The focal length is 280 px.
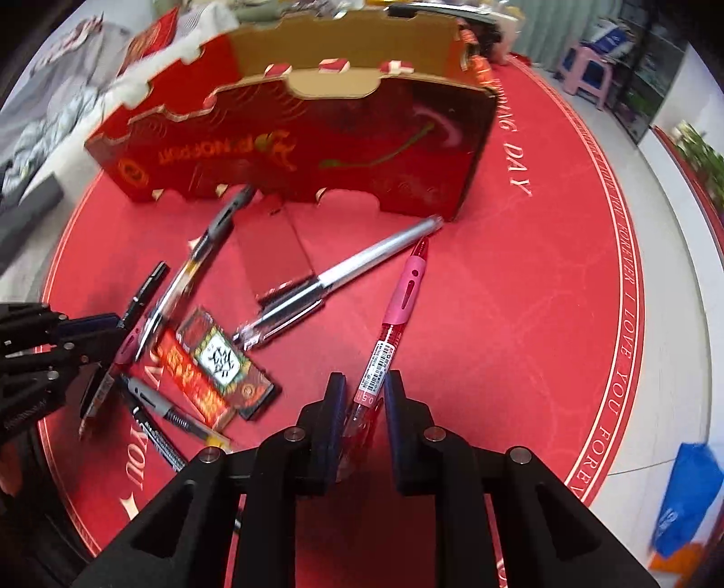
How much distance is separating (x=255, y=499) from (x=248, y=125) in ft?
0.493

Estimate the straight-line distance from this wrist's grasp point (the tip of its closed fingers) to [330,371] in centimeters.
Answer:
1.9

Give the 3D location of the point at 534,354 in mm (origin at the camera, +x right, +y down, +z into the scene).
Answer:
(91, 24, 129)

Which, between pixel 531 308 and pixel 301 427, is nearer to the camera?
pixel 301 427

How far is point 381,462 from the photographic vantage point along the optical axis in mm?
114

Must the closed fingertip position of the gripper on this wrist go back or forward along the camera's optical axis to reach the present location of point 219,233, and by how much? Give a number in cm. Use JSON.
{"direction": "forward", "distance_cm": 2.2}

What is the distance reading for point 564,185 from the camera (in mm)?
173

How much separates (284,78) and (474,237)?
0.132 m

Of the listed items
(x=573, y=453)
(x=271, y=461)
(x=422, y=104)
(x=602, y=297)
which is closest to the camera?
(x=271, y=461)

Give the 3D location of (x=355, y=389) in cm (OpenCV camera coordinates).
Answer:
(-0.5, 3.7, 12.7)

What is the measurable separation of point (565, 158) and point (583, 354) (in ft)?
0.632

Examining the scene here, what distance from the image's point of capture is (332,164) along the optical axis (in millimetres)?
130

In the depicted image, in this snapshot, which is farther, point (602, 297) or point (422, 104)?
point (602, 297)

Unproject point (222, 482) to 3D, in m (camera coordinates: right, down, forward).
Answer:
(-0.039, 0.047, 0.058)

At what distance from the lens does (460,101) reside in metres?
0.082

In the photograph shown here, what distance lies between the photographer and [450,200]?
139 millimetres

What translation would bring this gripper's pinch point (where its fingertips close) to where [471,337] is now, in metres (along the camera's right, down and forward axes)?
(0.053, -0.023, 0.004)

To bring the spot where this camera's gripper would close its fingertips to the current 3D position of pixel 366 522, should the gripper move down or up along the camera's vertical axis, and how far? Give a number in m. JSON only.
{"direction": "down", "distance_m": 0.064}

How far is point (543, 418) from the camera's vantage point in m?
0.117

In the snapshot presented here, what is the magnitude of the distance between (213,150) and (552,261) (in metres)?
0.217

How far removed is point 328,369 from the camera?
0.427ft

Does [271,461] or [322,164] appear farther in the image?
[322,164]

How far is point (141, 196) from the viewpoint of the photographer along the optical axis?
17.1 centimetres

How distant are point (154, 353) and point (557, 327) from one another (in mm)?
233

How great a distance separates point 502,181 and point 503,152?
0.042 metres

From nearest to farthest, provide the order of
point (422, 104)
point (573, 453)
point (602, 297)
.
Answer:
point (422, 104)
point (573, 453)
point (602, 297)

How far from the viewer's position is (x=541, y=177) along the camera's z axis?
0.175 metres
